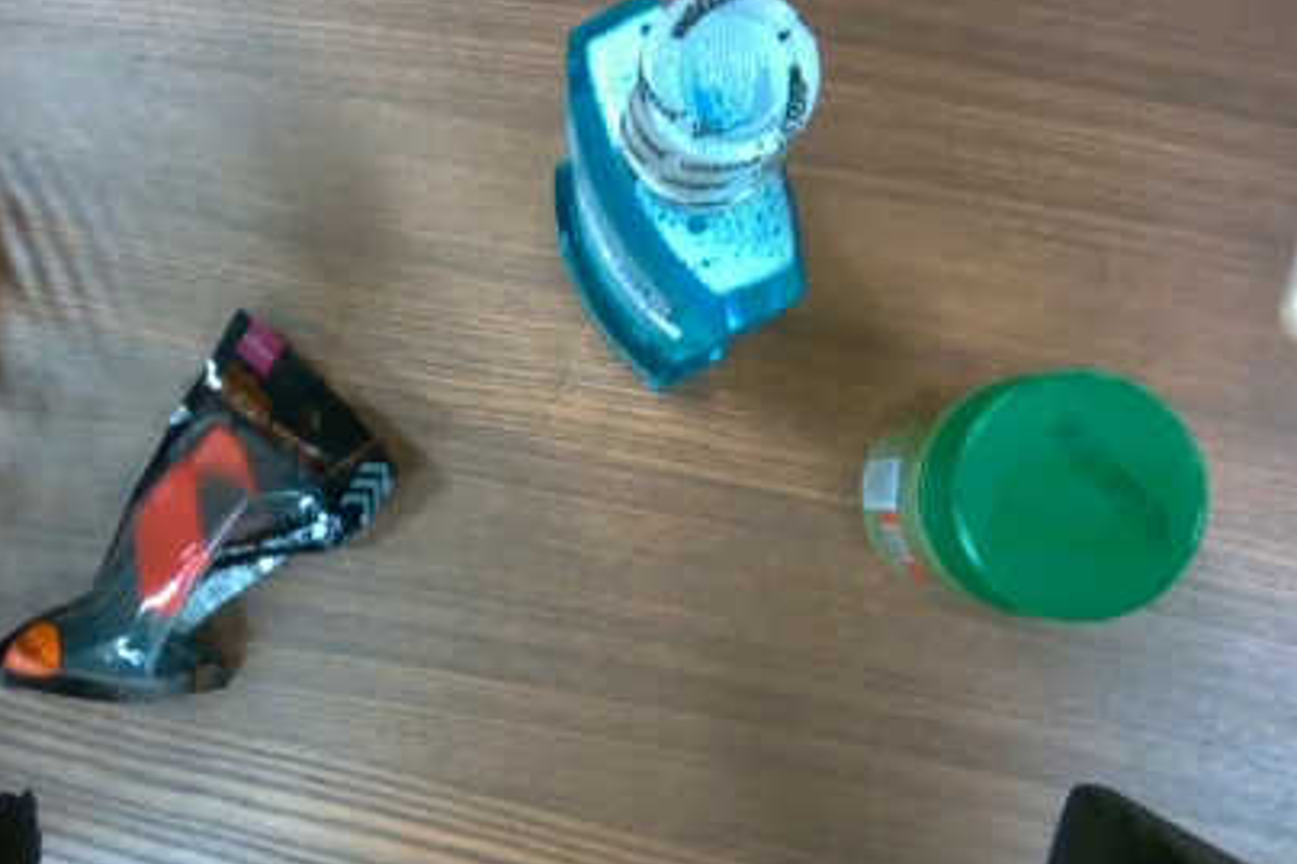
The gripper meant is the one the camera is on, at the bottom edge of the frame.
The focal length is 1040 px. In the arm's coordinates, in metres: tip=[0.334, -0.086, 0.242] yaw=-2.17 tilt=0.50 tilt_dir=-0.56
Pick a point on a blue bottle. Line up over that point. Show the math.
Blue bottle: at (691, 72)
Where the gripper would land: (540, 610)
Offset right in the picture ≈ 0.025 m
Offset up in the picture ≈ 0.105 m
Picture right, in the arm's axes = (cos(yaw), sin(yaw)) = (cos(-2.17), sin(-2.17)) = (-0.564, -0.826)
Picture up, in the arm's axes = (-sin(yaw), cos(yaw)) = (0.826, -0.564)
Move = offset right · picture right + offset up · picture up = 0.025 · (-0.564, -0.826) + 0.105 · (0.826, -0.564) = (0.073, -0.080) m
Target = tip + move = (0.334, -0.086) + (0.073, -0.080) = (0.407, -0.166) m
Length of the move = √(0.073² + (-0.080)²) = 0.108 m
Lined up already (within 0.02 m)? 0.108 ≥ 0.02, so no
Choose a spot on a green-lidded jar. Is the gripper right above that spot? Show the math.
Green-lidded jar: at (1032, 496)
Where the gripper would land: (540, 610)
Offset right in the picture ≈ 0.124 m
Offset up in the picture ≈ 0.038 m
Picture right, in the arm's axes = (cos(yaw), sin(yaw)) = (cos(-2.17), sin(-2.17)) = (-0.564, -0.826)
Picture up, in the arm's axes = (-sin(yaw), cos(yaw)) = (0.826, -0.564)
Move = offset right · picture right + offset up · picture up = 0.124 · (-0.564, -0.826) + 0.038 · (0.826, -0.564) = (-0.039, -0.124) m
Target = tip + move = (0.334, -0.086) + (-0.039, -0.124) = (0.295, -0.210) m
Length of the move = √((-0.039)² + (-0.124)²) = 0.130 m
Lined up (within 0.02 m)? 0.130 ≥ 0.02, so no
